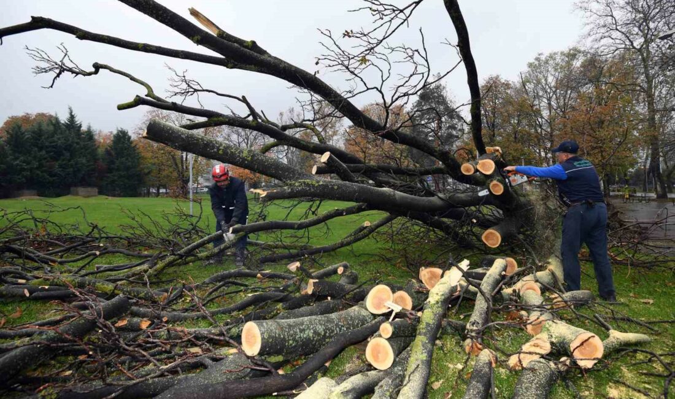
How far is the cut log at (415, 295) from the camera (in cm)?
314.3
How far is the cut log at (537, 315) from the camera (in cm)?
273.0
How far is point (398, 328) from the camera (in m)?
2.500
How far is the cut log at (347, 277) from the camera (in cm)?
369.3
